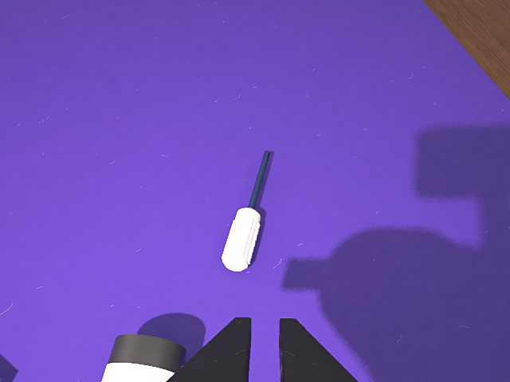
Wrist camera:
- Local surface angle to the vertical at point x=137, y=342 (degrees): 84°
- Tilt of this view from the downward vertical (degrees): 36°
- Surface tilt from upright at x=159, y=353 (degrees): 59°
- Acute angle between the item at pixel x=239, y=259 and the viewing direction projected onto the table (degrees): 13°
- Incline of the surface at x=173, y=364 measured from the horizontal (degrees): 59°
